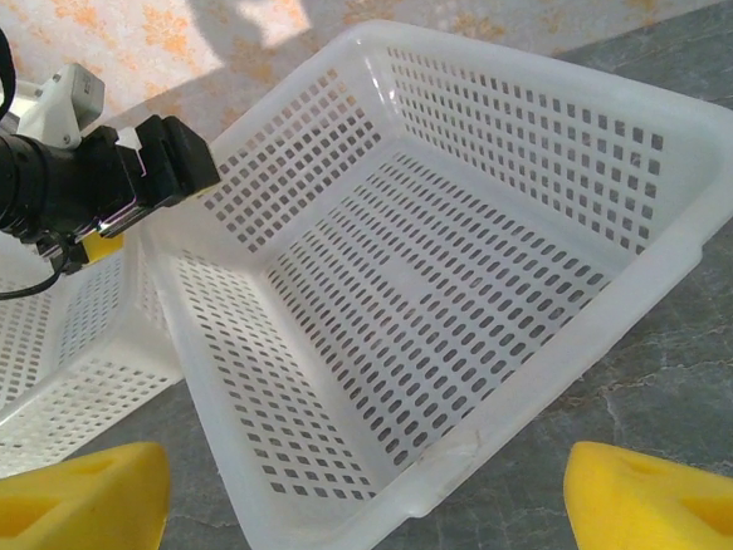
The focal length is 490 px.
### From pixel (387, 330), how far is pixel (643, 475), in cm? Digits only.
27.3

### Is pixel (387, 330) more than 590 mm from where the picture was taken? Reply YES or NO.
NO.

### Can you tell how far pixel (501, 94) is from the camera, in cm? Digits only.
31.0

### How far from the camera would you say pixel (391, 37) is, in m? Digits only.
0.395

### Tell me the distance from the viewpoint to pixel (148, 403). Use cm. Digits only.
43.5

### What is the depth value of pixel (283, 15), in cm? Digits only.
46.8

